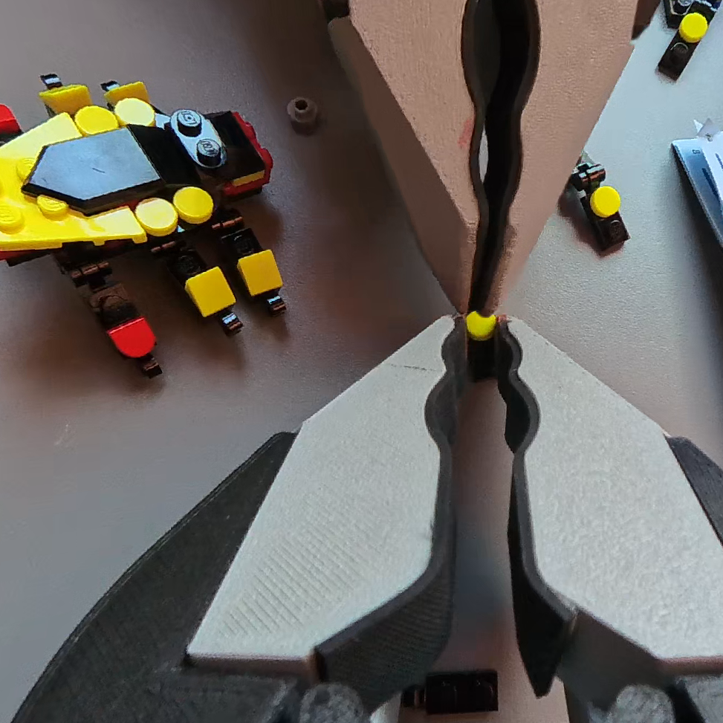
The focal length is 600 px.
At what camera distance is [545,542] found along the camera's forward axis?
0.239ft

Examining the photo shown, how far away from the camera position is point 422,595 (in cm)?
6.9

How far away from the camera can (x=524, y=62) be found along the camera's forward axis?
0.114m

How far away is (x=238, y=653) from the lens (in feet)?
0.220

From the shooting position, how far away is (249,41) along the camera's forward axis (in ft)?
0.599

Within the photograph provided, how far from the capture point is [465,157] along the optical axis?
11.7 cm

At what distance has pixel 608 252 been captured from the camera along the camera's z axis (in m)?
0.159
